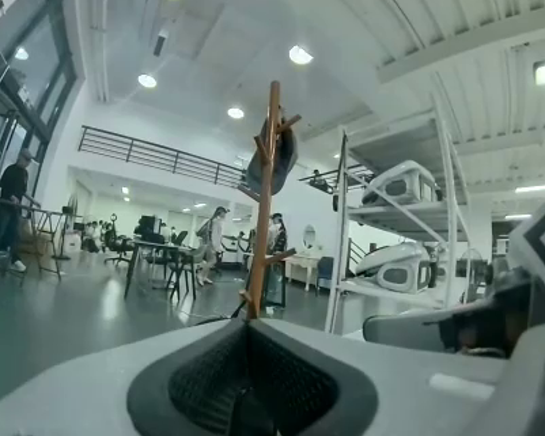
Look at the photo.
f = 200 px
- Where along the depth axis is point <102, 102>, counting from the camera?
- 420 centimetres.
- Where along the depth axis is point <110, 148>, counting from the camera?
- 442 centimetres.
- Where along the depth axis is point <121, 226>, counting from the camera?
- 461 centimetres.
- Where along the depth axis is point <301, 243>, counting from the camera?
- 510 centimetres.
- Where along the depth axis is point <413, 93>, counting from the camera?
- 180 centimetres.
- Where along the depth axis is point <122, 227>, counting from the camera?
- 463 centimetres.
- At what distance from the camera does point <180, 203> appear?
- 576 centimetres.
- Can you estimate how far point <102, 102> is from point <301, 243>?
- 684 centimetres.
